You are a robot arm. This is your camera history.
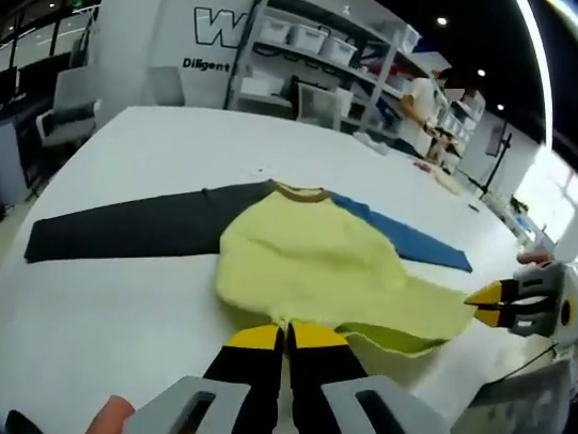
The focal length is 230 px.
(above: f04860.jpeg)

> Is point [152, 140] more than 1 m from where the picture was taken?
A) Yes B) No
B) No
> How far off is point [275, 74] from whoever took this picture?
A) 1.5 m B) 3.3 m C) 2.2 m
C) 2.2 m
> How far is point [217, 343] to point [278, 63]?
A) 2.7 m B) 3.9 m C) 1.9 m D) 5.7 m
A) 2.7 m
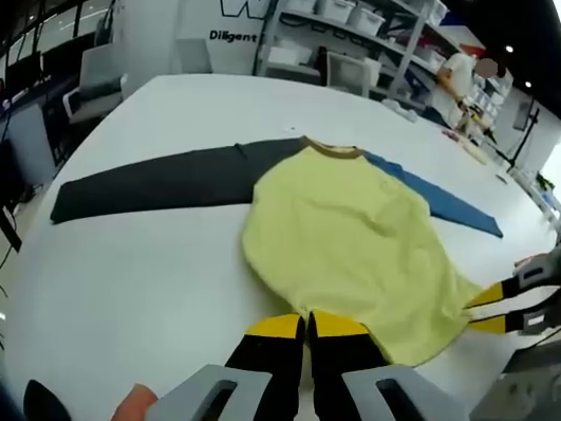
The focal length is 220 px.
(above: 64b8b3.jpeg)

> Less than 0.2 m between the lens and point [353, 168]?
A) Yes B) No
B) No
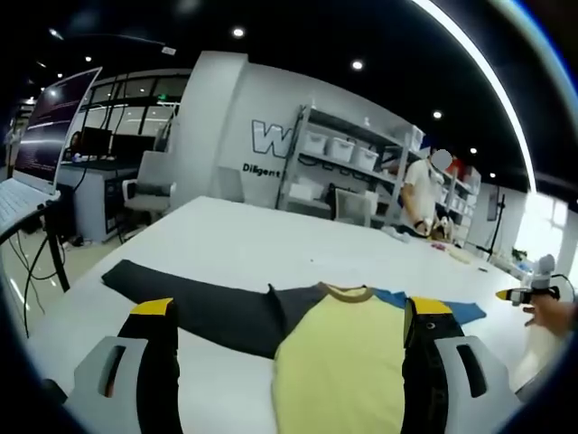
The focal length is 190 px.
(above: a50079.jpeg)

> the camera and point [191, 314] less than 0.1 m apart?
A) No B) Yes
A) No
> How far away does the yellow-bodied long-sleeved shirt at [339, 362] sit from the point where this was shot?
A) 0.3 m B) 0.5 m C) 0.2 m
C) 0.2 m
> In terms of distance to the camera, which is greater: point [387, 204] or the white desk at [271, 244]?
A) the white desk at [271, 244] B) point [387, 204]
B) point [387, 204]
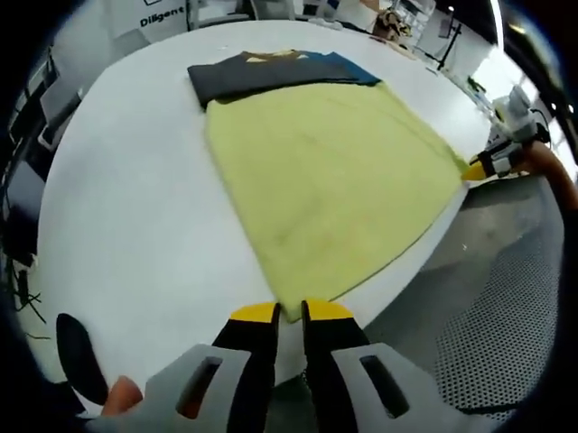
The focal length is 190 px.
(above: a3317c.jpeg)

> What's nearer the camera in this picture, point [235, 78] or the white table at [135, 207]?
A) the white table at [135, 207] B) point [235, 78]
A) the white table at [135, 207]
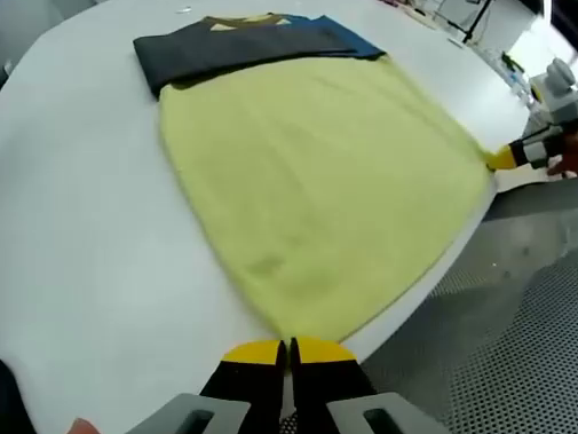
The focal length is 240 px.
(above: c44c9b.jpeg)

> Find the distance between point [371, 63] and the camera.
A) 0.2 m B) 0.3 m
B) 0.3 m
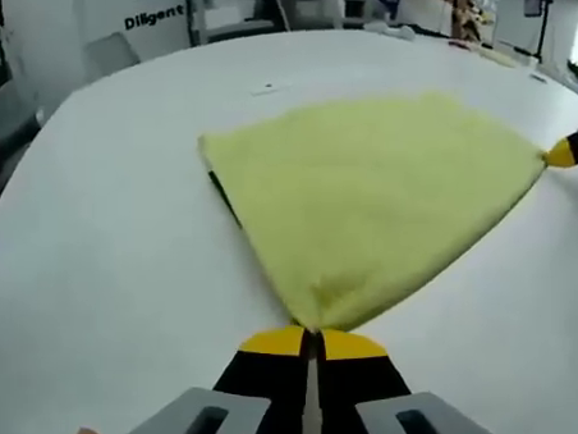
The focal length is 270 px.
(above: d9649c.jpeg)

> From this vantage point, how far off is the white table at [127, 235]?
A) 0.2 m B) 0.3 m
A) 0.2 m
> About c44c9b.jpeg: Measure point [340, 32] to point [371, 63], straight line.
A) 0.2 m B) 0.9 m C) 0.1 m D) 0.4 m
C) 0.1 m
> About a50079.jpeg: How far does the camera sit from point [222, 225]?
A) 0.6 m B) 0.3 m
A) 0.6 m
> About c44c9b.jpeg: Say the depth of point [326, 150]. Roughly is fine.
0.2 m
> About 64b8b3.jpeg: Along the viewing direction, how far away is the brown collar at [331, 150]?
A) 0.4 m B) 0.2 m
A) 0.4 m
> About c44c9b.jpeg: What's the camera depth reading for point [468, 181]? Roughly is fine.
0.2 m
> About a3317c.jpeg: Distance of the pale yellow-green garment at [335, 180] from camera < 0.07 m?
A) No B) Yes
A) No
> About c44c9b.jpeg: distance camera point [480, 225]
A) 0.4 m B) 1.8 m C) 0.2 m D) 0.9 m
C) 0.2 m
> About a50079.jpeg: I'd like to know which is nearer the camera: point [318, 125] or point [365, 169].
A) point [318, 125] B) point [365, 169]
B) point [365, 169]
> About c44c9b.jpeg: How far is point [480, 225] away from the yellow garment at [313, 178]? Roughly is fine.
0.2 m
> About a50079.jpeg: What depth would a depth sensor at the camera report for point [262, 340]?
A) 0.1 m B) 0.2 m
B) 0.2 m
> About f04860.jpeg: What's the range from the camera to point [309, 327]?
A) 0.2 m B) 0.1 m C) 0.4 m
B) 0.1 m
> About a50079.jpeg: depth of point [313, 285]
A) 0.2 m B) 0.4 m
B) 0.4 m
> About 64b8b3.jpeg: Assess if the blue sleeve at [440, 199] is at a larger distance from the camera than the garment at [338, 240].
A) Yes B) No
A) Yes
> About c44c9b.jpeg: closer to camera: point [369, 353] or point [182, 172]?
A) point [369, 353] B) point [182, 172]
A) point [369, 353]
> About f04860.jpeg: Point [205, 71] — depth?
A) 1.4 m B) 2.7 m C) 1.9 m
C) 1.9 m
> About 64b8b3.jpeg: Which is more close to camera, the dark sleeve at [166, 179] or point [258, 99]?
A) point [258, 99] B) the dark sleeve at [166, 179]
B) the dark sleeve at [166, 179]
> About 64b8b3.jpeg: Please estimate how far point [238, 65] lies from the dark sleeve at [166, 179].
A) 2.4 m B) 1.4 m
A) 2.4 m
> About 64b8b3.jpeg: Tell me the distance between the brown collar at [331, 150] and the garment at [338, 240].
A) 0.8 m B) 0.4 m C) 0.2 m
C) 0.2 m
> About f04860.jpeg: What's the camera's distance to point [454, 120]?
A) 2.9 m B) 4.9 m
A) 2.9 m
